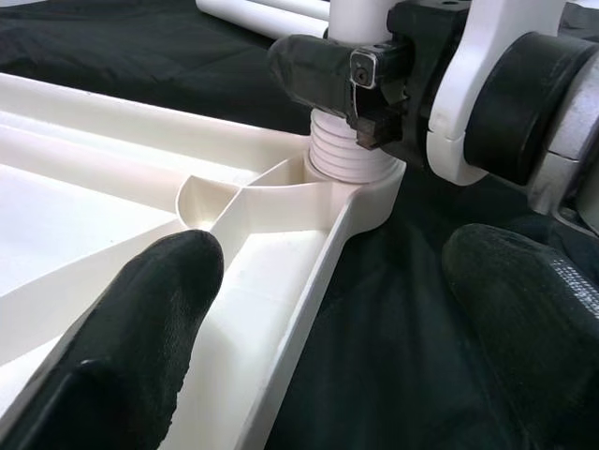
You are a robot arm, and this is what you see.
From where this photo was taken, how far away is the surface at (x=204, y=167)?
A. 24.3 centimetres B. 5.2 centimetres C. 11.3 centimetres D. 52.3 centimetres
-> A
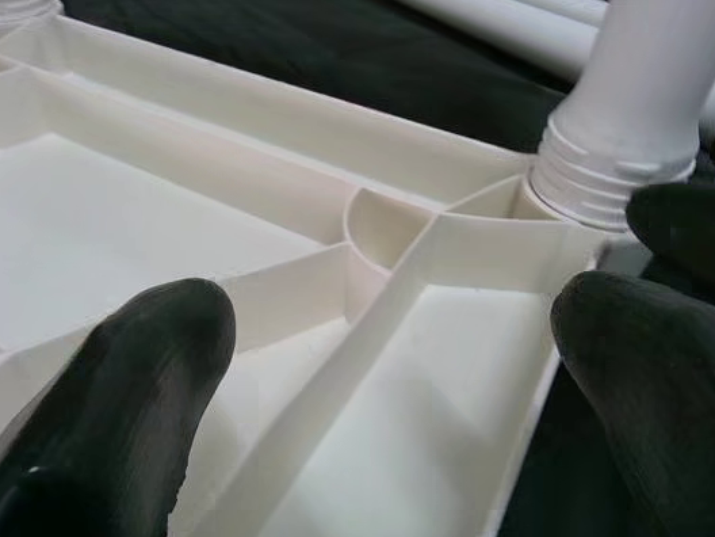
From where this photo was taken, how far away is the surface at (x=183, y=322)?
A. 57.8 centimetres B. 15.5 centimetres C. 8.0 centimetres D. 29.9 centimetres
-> C
